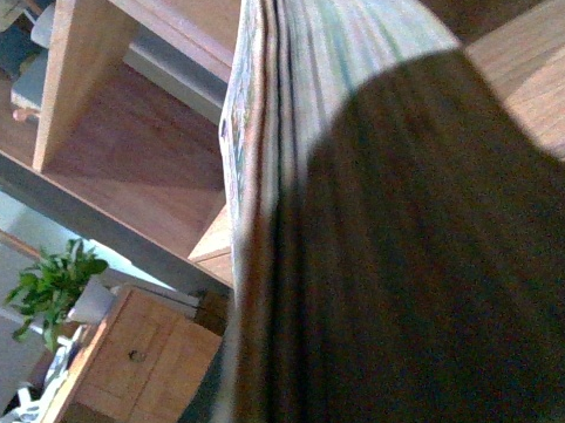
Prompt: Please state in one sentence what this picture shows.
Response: The picture shows a blurred, striped, fabric-like object very close to the camera, with wooden furniture and a potted plant in the background.

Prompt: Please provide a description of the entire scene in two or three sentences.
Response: The view is tilted, and the right side is dominated by a close, out-of-focus, fabric-like surface with pale stripes at the top and a dark brown, shadowed area below. Behind it are wooden shelf-like surfaces with a dark edge. At the lower left, a leafy green plant in a white pot stands near a piece of wooden furniture with a round knob.

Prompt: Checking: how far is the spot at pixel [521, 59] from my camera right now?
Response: 15.8 in

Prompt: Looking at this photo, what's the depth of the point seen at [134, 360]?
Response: 66.0 in

